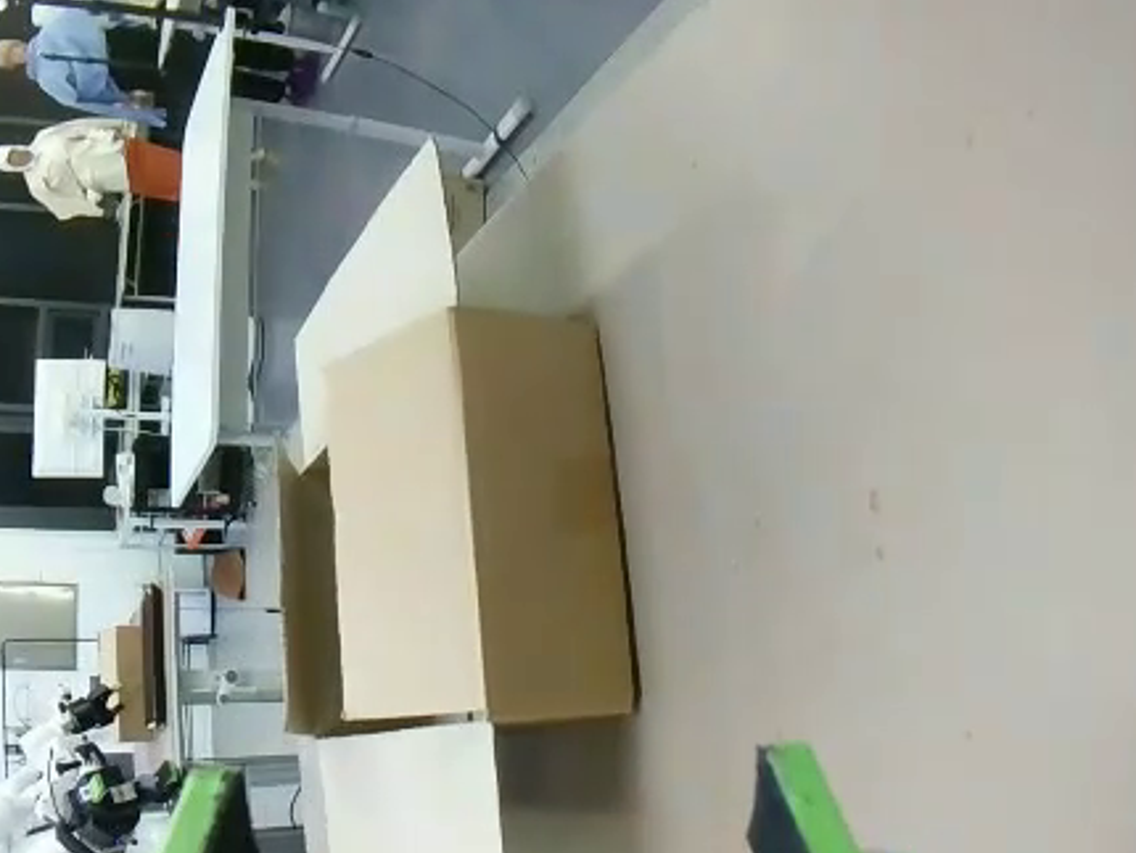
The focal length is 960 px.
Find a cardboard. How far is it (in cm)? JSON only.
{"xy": [476, 518], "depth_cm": 52.6}
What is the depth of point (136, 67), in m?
3.632
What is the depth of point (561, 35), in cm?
226.2
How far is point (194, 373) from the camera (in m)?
2.179
